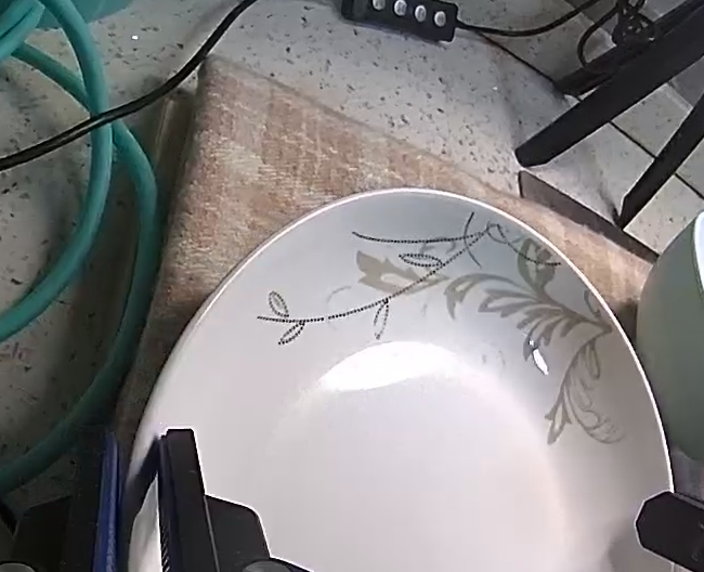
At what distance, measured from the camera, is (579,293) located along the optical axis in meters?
0.207

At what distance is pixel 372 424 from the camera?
17.9 cm

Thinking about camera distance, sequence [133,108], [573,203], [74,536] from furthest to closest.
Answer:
1. [573,203]
2. [133,108]
3. [74,536]

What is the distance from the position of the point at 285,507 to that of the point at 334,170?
0.367 feet

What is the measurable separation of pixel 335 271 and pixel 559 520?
113mm

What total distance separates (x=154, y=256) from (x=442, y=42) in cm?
24.4

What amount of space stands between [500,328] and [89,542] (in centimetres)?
15.1

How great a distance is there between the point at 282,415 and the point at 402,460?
40 mm

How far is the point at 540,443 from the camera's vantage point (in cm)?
20.8

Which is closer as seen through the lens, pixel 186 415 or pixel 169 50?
pixel 186 415

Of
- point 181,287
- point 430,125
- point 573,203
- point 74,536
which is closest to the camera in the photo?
point 74,536

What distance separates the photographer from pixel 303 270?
0.535 ft

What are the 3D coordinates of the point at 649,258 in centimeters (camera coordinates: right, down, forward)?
(19.0, -1.6, 38.9)

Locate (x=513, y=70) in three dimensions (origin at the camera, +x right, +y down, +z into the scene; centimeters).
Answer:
(10.6, -12.7, 38.7)

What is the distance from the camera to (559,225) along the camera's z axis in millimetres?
285

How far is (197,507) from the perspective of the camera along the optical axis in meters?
0.094

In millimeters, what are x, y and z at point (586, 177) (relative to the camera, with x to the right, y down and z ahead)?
(146, -63, 384)

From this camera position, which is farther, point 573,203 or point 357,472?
point 573,203

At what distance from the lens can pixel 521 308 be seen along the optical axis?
20.7 centimetres

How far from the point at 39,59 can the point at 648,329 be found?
25.0cm

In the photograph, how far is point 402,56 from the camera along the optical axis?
0.328 meters

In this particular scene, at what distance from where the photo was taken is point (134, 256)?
197 millimetres

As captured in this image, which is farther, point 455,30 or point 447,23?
point 455,30
